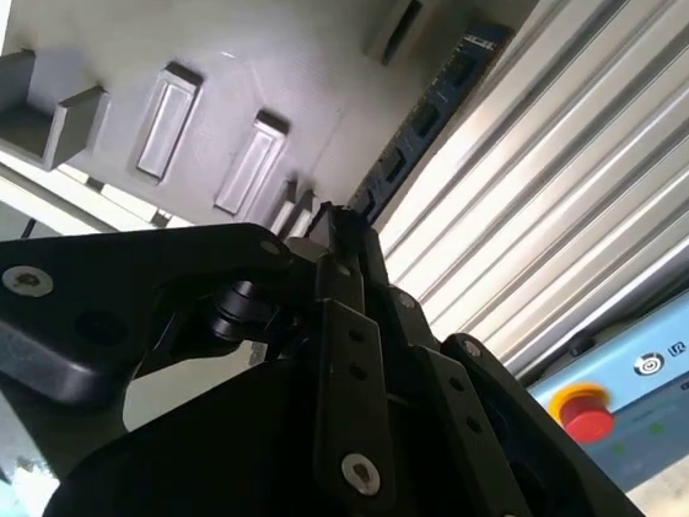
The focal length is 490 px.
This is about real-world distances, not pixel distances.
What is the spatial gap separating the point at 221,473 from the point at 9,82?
8.97 inches

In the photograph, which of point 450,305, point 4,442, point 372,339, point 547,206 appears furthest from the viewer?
point 450,305

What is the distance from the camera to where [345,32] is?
0.225m

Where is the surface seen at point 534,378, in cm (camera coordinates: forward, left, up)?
(34.6, -13.4, -8.5)

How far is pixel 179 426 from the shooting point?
0.216 ft

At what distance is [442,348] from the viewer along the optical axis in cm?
11.7

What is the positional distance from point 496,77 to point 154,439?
0.238 metres

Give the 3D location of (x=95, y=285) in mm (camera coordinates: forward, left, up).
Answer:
(76, 40, -4)

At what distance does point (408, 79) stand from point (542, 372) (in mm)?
225

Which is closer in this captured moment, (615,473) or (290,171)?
(290,171)

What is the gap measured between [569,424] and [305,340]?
10.43 inches

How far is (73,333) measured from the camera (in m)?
0.066

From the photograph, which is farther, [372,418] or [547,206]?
[547,206]

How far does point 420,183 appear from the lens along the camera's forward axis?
10.67 inches

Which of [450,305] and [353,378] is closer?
[353,378]

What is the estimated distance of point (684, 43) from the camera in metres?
0.241

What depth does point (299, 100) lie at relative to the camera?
239 millimetres

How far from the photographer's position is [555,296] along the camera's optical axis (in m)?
0.313

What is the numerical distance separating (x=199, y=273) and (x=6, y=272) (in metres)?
0.031

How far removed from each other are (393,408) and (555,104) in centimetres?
21.9

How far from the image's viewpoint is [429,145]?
143 mm

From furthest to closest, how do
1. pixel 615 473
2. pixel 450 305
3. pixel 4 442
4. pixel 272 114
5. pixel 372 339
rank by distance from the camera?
1. pixel 615 473
2. pixel 450 305
3. pixel 272 114
4. pixel 372 339
5. pixel 4 442

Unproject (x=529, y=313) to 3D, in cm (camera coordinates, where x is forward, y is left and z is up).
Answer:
(31.9, -12.0, -3.6)
